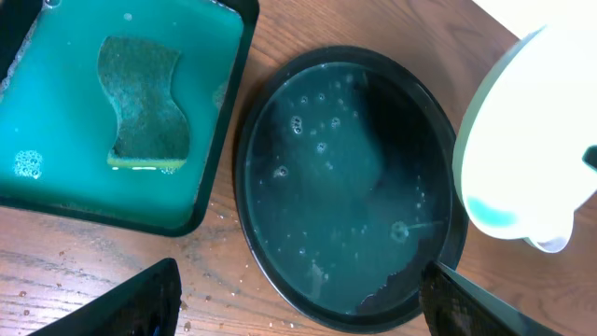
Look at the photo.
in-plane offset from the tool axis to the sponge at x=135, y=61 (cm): left by 15.1 / up by 4.0
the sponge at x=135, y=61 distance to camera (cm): 27.4
